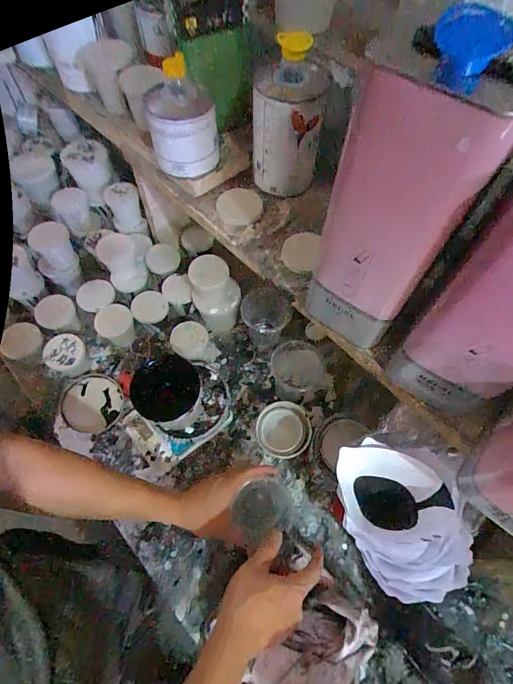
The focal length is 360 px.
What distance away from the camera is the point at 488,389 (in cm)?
34.3

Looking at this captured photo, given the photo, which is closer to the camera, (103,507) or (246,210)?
(103,507)

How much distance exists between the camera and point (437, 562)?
1.398 feet

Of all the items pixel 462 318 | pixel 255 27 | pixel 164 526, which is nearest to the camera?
pixel 462 318

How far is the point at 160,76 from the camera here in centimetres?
45.7

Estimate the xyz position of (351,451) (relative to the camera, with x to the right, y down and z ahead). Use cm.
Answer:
(12.5, 14.3, 47.4)

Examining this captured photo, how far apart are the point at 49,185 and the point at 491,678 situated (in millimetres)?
1129

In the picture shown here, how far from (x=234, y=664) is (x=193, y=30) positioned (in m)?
0.701

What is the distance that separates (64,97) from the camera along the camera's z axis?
647mm

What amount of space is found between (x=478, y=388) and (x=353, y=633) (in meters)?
0.354

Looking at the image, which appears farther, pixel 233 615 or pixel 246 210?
pixel 246 210

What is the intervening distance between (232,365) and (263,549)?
360mm

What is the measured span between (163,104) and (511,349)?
46.8 cm

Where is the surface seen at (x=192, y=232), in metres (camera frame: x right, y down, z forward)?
(-0.129, -0.221, 0.728)

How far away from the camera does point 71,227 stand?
75.8 centimetres

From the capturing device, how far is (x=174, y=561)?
1.936 feet

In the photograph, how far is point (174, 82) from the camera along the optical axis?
45.3 cm

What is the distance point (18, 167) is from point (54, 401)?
0.465 meters

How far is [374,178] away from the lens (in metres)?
0.475

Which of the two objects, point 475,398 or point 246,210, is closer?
point 475,398

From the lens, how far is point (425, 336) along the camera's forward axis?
34.8 cm

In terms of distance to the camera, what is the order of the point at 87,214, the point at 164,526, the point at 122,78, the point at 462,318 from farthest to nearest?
the point at 87,214
the point at 164,526
the point at 122,78
the point at 462,318

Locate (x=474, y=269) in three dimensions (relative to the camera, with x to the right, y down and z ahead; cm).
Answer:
(16.8, -5.6, 27.8)
